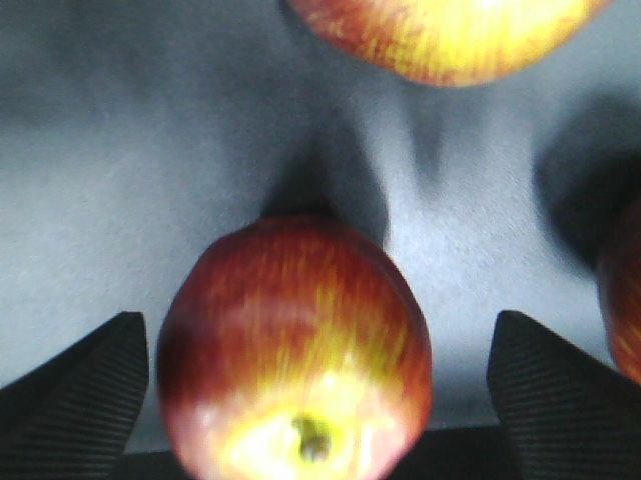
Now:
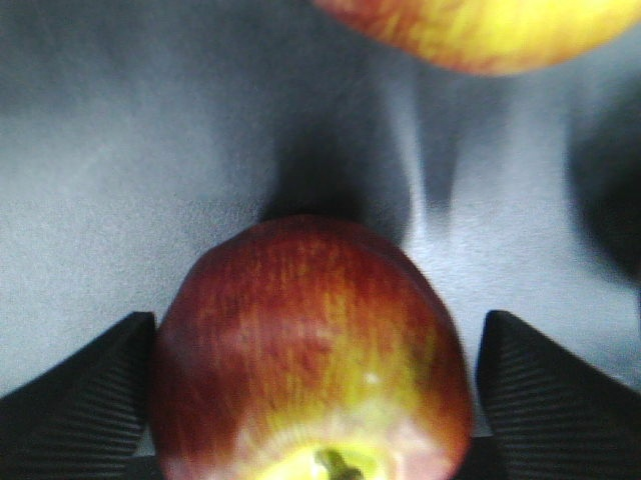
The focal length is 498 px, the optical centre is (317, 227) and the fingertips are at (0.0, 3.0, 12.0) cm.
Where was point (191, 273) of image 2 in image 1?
[205, 256]
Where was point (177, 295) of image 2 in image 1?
[192, 274]
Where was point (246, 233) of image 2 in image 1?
[255, 227]
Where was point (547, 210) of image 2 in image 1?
[518, 211]
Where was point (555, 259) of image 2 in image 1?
[527, 255]
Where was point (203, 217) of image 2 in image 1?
[213, 220]
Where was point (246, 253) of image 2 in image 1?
[256, 244]
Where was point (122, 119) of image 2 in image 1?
[144, 133]
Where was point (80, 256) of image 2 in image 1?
[101, 257]
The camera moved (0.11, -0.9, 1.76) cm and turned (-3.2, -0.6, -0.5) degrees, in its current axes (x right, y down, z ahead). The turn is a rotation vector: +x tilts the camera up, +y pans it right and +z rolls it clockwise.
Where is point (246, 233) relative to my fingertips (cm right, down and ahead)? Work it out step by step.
Same point in image 1: (255, 227)
Lens distortion: small
With the camera's turn undone = (255, 227) rotated by (3.2, 0.6, 0.5) degrees = (260, 199)
Disparity in y = 199 - 233 = -34 px
Pixels from centre = 199 - 227 = -28 px
Depth = (focal length * move down - pixels from centre * move ahead) / disparity = (498 * (-0.9) - (-28) * 1.76) / (-34) = (-448.2 - (-49.28)) / (-34) = -398.92 / (-34) = 11.7 cm
Right of the camera = (x - centre x) * depth / focal length = (246 - 317) * 11.7 / 498 = -1.7 cm
Down from the camera = (y - centre y) * depth / focal length = (233 - 227) * 11.7 / 498 = 0.1 cm
Offset = (right, down, depth) - fingertips = (-1.7, 0.1, 11.7) - (0.0, 3.0, 12.0) = (-1.7, -2.9, -0.3) cm
Between the fingers? no
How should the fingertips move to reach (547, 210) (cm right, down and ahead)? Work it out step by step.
Same point in image 1: (518, 211)
Lens distortion: small
With the camera's turn undone = (518, 211) rotated by (3.2, 0.6, 0.5) degrees = (525, 185)
Disparity in y = 185 - 210 = -25 px
Pixels from centre = 185 - 227 = -42 px
Depth = (focal length * move down - pixels from centre * move ahead) / disparity = (498 * (-0.9) - (-42) * 1.76) / (-25) = (-448.2 - (-73.92)) / (-25) = -374.28 / (-25) = 15.0 cm
Right of the camera = (x - centre x) * depth / focal length = (547 - 317) * 15.0 / 498 = 6.9 cm
Down from the camera = (y - centre y) * depth / focal length = (210 - 227) * 15.0 / 498 = -0.5 cm
Offset = (right, down, depth) - fingertips = (6.9, -0.5, 15.0) - (0.0, 3.0, 12.0) = (6.9, -3.5, 3.0) cm
Between the fingers? no
